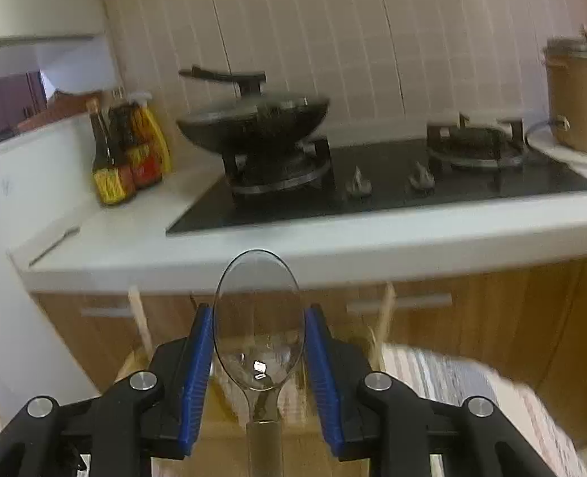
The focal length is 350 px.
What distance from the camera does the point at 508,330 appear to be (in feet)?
1.469

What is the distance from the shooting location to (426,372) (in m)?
0.335

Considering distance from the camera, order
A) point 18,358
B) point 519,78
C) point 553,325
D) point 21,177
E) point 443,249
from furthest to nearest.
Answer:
point 519,78 → point 21,177 → point 18,358 → point 553,325 → point 443,249

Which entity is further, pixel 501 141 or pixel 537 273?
pixel 501 141

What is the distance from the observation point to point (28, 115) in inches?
39.45

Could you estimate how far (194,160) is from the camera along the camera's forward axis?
1.015m

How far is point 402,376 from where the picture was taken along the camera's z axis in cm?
34.1

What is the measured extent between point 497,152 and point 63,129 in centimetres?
95.1

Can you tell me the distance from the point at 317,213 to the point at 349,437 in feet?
1.457

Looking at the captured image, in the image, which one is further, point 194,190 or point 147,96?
point 147,96

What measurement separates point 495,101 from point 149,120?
3.265ft

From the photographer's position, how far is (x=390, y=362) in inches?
14.32

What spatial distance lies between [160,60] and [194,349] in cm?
102.9

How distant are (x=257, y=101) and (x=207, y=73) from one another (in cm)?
10.8

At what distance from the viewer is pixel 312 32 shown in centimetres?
79.9

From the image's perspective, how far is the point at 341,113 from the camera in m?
0.893

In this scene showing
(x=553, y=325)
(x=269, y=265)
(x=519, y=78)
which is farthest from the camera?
(x=519, y=78)

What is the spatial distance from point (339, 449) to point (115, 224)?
70.4 cm

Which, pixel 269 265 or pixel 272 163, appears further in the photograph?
pixel 272 163

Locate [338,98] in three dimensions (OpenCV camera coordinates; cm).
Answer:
(12.5, -37.2, 87.7)

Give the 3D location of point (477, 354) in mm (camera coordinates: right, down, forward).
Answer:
(296, 184, 476)

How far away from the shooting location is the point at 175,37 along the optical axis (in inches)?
33.06

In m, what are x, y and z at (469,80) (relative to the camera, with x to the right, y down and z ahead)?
(0.491, -0.421, 0.790)
